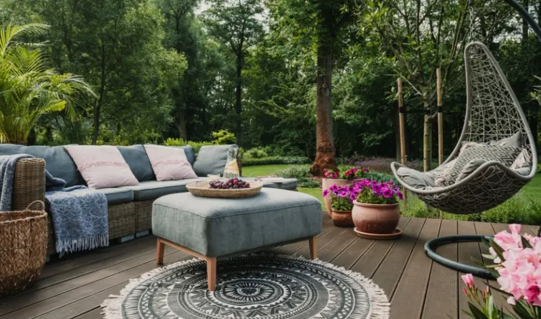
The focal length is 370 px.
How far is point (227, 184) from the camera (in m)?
2.420
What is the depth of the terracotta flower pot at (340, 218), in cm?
359.4
